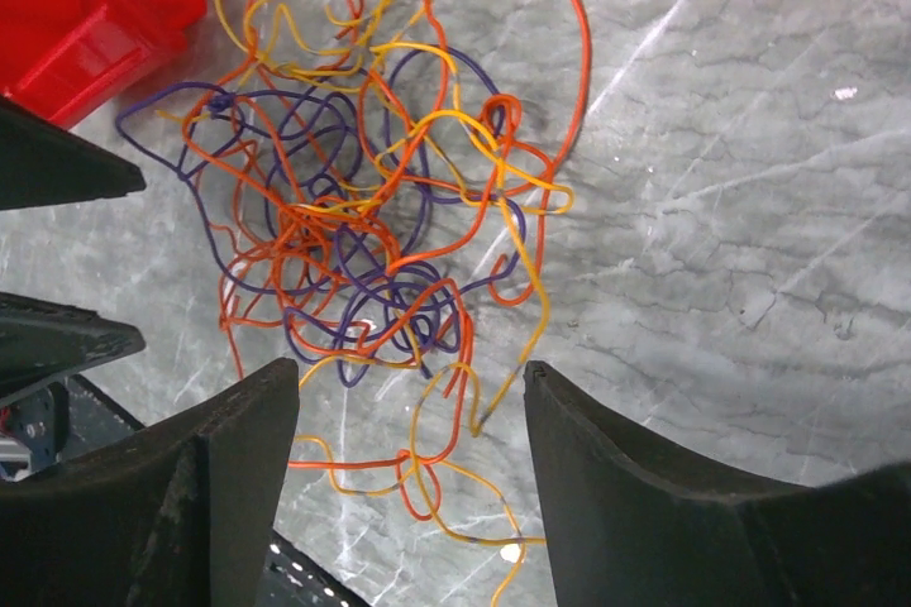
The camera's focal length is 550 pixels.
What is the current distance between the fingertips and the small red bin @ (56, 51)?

My estimate: 8.9 in.

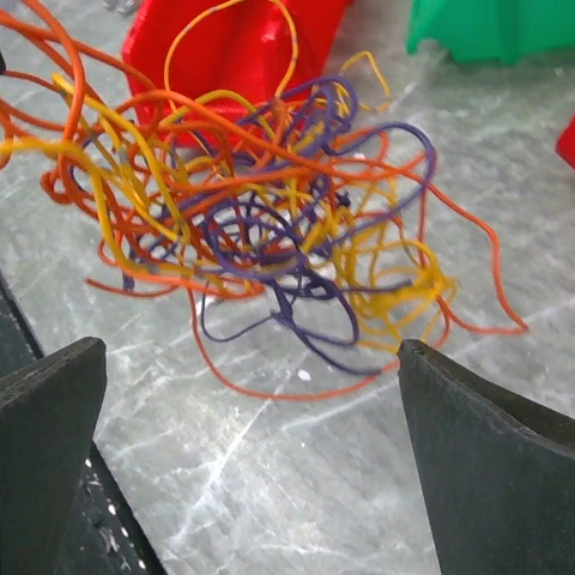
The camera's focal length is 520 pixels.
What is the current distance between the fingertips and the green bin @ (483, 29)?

My estimate: 9.7 in.

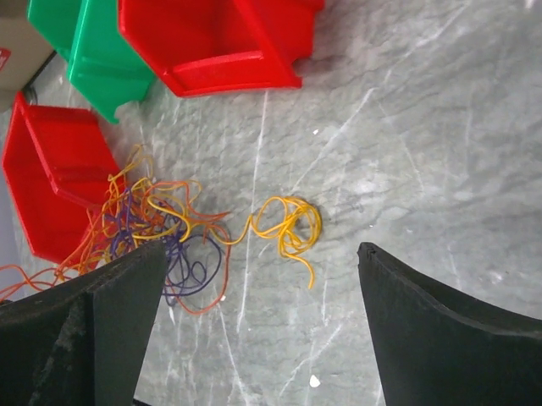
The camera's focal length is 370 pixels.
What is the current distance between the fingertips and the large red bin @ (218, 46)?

My estimate: 8.3 in.

